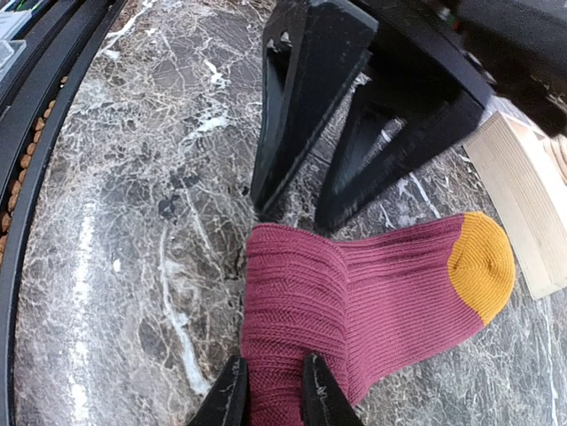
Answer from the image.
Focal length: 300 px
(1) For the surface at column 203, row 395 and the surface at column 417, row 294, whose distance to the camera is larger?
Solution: the surface at column 417, row 294
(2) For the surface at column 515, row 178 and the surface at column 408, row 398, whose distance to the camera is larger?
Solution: the surface at column 515, row 178
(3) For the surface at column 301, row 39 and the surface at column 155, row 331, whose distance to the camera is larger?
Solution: the surface at column 155, row 331
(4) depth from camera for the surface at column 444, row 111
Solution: 9.1 centimeters
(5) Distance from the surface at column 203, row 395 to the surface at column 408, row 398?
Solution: 9.4 centimeters
